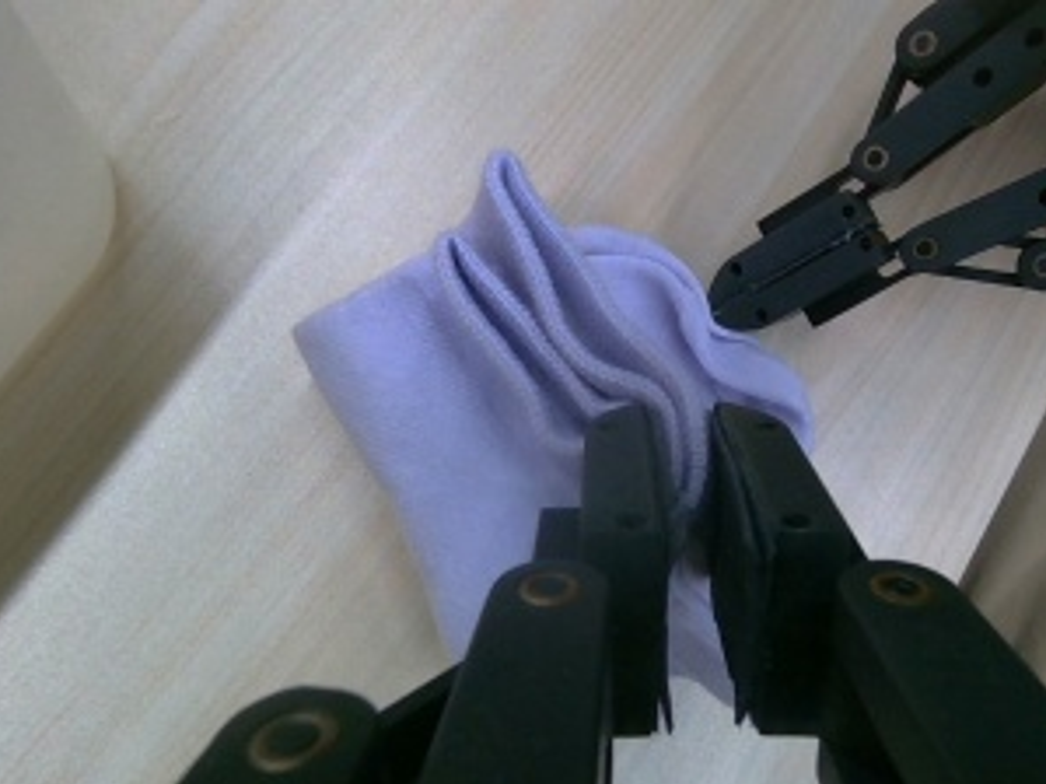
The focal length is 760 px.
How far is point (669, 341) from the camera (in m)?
0.14
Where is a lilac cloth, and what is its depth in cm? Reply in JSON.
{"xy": [540, 323], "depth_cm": 12.5}
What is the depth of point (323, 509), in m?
0.16
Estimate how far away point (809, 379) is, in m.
0.20
